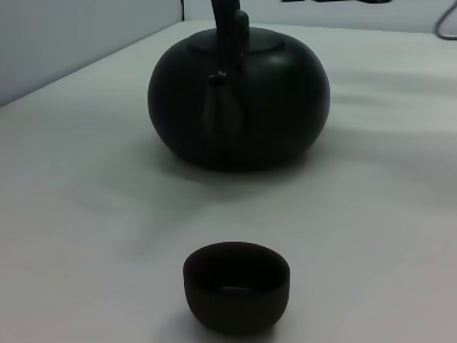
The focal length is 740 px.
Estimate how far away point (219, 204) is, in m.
0.49
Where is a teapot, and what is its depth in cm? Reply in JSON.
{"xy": [239, 100], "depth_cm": 48.5}
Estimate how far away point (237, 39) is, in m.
0.52
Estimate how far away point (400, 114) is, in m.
0.63
